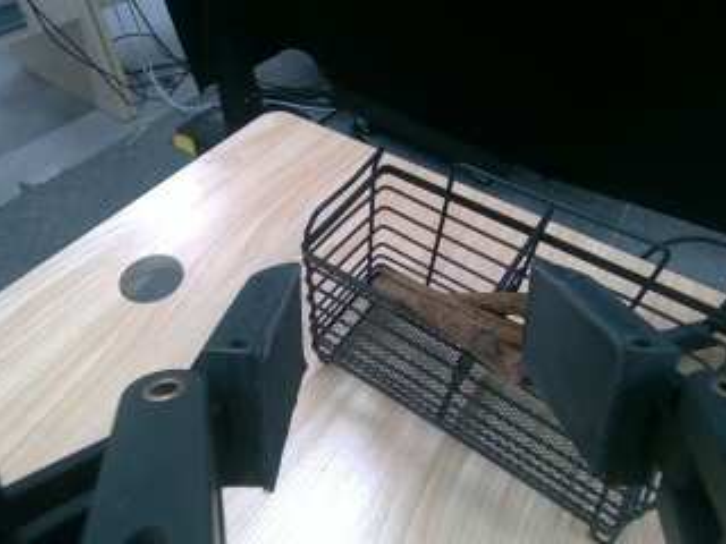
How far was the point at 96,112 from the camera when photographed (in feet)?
5.209

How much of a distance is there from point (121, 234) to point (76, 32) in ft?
4.129

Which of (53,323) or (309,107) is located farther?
(309,107)

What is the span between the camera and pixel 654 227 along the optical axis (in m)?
1.347

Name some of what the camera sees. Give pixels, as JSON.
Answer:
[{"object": "wire basket", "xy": [473, 282]}]

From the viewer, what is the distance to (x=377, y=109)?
1.404m

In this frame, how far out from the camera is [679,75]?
912mm

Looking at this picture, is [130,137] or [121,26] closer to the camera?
[130,137]

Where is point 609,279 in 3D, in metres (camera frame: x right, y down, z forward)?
(0.201, 0.006, 0.401)

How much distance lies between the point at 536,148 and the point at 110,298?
1.065m

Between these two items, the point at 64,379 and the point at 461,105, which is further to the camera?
the point at 461,105

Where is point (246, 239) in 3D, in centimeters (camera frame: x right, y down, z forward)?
(-10.0, -2.8, 42.1)

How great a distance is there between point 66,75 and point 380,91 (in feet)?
3.455

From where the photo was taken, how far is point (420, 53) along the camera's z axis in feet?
3.956

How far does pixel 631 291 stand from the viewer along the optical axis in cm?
39.3

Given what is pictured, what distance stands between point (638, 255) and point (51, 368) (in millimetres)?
1335

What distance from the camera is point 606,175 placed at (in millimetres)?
1123

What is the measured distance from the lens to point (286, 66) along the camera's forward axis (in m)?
1.693
